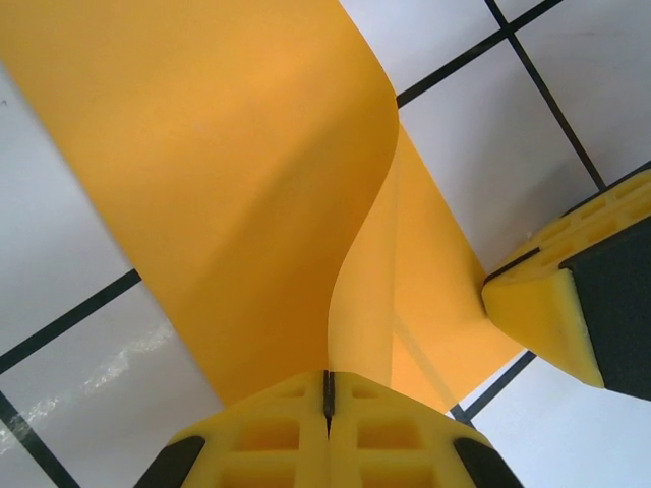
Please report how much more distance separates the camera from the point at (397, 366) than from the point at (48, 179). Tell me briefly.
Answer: The gap is 2.2cm.
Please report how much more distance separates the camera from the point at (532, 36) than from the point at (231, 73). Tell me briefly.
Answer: The gap is 2.9cm.
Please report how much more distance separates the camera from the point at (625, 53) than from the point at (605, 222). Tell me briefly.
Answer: The gap is 5.7cm.
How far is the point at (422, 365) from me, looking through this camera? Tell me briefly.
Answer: 13.3cm or so.
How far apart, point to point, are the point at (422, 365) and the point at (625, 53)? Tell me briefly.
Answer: Best guess: 15.2cm.
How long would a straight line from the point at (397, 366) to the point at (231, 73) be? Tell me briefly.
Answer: About 10.6cm apart.
